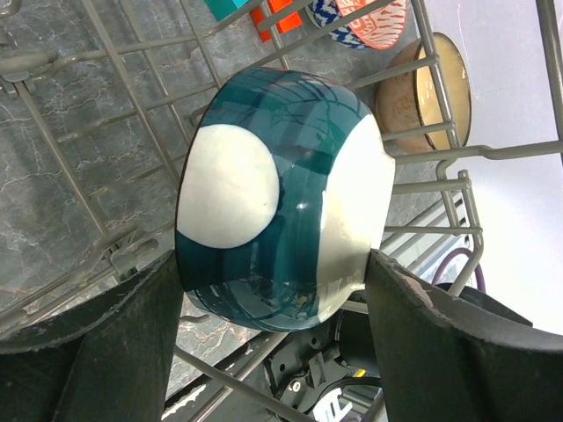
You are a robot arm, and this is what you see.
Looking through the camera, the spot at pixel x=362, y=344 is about 32.3 centimetres away.
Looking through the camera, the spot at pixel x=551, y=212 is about 48.9 centimetres away.
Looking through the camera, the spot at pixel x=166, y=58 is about 25.4 centimetres away.
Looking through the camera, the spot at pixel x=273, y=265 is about 12.6 centimetres away.
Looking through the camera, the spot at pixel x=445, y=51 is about 39.1 centimetres away.
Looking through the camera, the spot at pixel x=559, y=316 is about 52.7 centimetres away.
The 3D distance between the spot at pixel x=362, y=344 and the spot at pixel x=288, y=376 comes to 6.8 centimetres.
